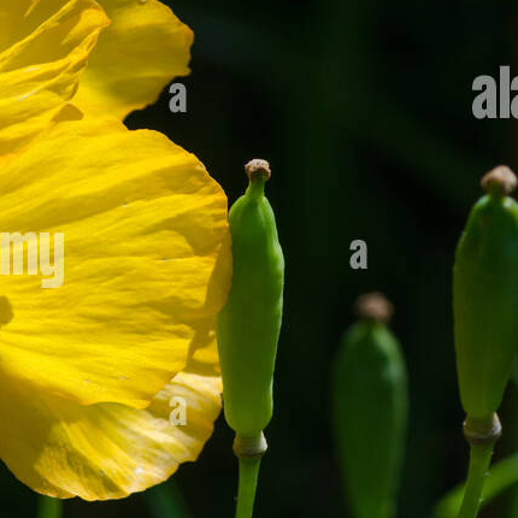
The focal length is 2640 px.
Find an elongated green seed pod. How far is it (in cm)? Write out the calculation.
Position in the image: (252, 312)
Endpoints: (245, 453), (259, 162)
Size in pixels = √((259 − 245)² + (453 − 162)²) = 291 px
True size ≈ 3.1 cm
Depth = focal length × true size ÷ size in pixels = 2640 × 3.1 ÷ 291 = 28.1 cm
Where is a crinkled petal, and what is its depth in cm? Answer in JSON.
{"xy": [105, 268], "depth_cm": 28.5}
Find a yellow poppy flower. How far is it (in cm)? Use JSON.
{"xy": [53, 205], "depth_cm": 28.5}
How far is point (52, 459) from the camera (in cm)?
28.4
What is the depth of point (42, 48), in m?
0.287
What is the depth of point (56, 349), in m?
0.286
